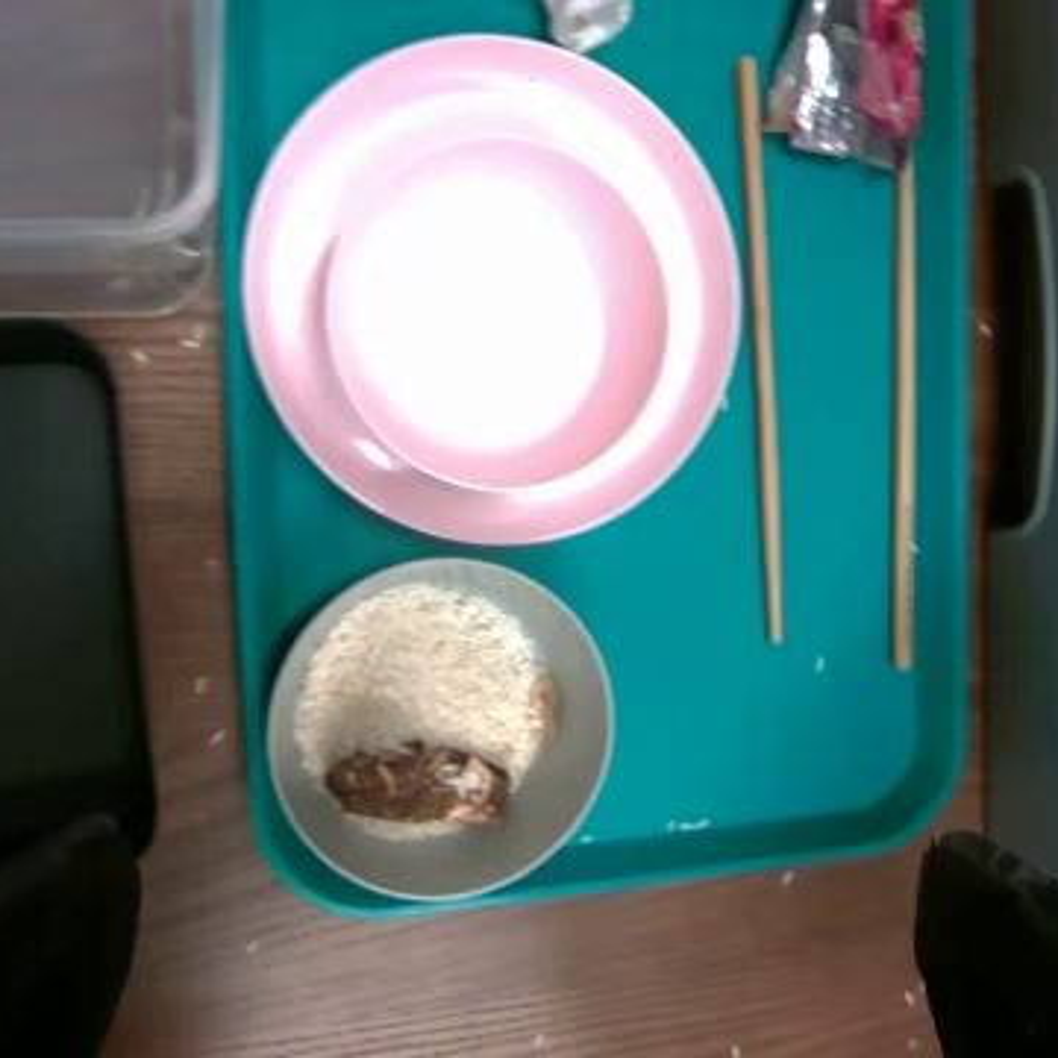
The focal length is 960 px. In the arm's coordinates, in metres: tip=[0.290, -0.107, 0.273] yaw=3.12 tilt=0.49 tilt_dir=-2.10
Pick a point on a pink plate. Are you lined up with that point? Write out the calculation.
Pink plate: pixel (459, 89)
Spot straight below the gripper: (349, 597)
Gap right in the picture ~ 0.039 m
Gap up in the picture ~ 0.186 m
Picture right, in the arm's axes = (cos(yaw), sin(yaw)) = (cos(3.12), sin(3.12)) = (-1.000, 0.022)
Picture up, in the arm's axes = (-sin(yaw), cos(yaw)) = (-0.022, -1.000)
Move = gap right * picture right + gap up * picture up = 0.039 * (-1.000, 0.022) + 0.186 * (-0.022, -1.000) = (-0.043, -0.185) m
New position = tip + move = (0.290, -0.107) + (-0.043, -0.185) = (0.247, -0.292) m
Length of the move = sqrt((-0.043)**2 + (-0.185)**2) = 0.190 m
Lined up (within 0.02 m)? 0.190 >= 0.02, so no
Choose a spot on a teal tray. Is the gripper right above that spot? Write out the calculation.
Teal tray: pixel (794, 747)
Spot straight below the gripper: (349, 597)
Gap right in the picture ~ 0.193 m
Gap up in the picture ~ -0.071 m
Picture right, in the arm's axes = (cos(yaw), sin(yaw)) = (cos(3.12), sin(3.12)) = (-1.000, 0.022)
Picture up, in the arm's axes = (-sin(yaw), cos(yaw)) = (-0.022, -1.000)
Move = gap right * picture right + gap up * picture up = 0.193 * (-1.000, 0.022) + (-0.071) * (-0.022, -1.000) = (-0.191, 0.075) m
New position = tip + move = (0.290, -0.107) + (-0.191, 0.075) = (0.099, -0.032) m
Length of the move = sqrt((-0.191)**2 + 0.075**2) = 0.205 m
Lined up (within 0.02 m)? 0.205 >= 0.02, so no
